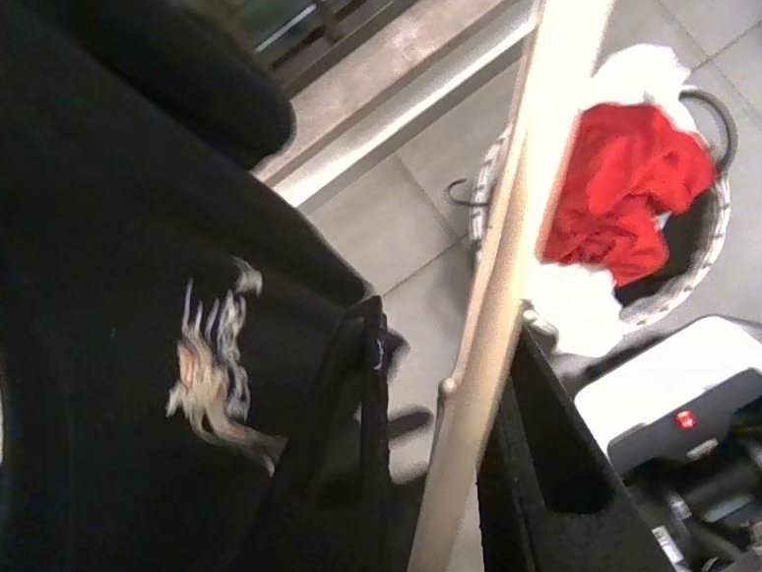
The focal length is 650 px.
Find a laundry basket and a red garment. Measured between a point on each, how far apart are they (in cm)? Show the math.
Laundry basket: pixel (696, 230), depth ≈ 93.8 cm
Red garment: pixel (639, 166), depth ≈ 84.1 cm
Difference in the image plane ≈ 14.1 cm
Depth difference = 93.8 − 84.1 = 9.7 cm
Total distance = √(difference in the image plane² + depth difference²) = √(14.1² + 9.7²) = 17.1 cm
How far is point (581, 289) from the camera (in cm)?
93.5
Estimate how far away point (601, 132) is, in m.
0.870
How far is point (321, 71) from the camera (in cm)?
107.6
